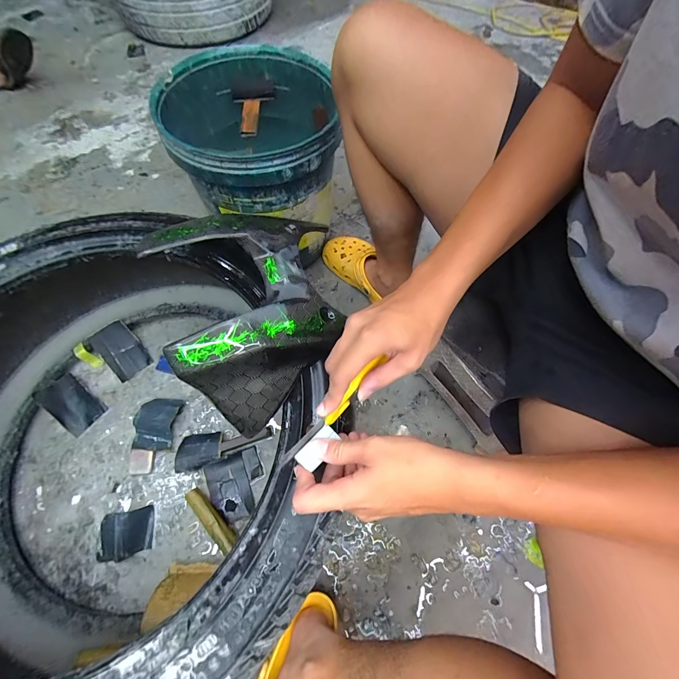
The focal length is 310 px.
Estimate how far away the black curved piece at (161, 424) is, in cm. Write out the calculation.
Opposite edges: (158, 398), (158, 451)
Actual size ≈ 10.0 cm
Size in pixels = 451 - 398 = 53 px
Distance = focal length * actual size / size in pixels = 310 * 10.0 / 53 = 58.5 cm
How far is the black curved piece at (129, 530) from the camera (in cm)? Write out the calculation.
Opposite edges: (99, 533), (153, 533)
Actual size ≈ 8.9 cm
Size in pixels = 153 - 99 = 54 px
Distance = focal length * actual size / size in pixels = 310 * 8.9 / 54 = 51.1 cm
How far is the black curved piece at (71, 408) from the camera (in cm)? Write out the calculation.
Opposite edges: (50, 383), (93, 424)
Actual size ≈ 11.5 cm
Size in pixels = sqrt((93 - 50)^2 + (424 - 383)^2) = 59 px
Distance = focal length * actual size / size in pixels = 310 * 11.5 / 59 = 60.4 cm
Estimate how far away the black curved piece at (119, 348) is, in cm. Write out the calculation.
Opposite edges: (101, 329), (140, 371)
Actual size ≈ 11.9 cm
Size in pixels = sqrt((140 - 101)^2 + (371 - 329)^2) = 57 px
Distance = focal length * actual size / size in pixels = 310 * 11.9 / 57 = 64.7 cm
